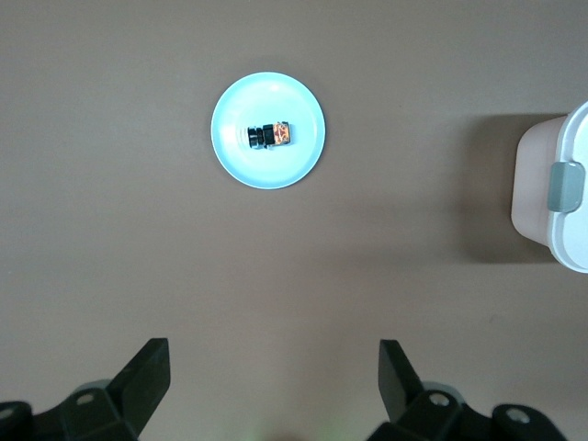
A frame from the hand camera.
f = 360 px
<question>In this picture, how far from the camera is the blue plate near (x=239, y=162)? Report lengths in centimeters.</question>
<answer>60.0 centimetres</answer>
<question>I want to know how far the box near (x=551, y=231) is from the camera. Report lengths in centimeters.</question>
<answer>47.9 centimetres</answer>
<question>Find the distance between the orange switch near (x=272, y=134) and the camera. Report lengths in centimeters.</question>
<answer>57.4 centimetres</answer>
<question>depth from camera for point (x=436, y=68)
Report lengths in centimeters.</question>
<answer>58.1 centimetres</answer>
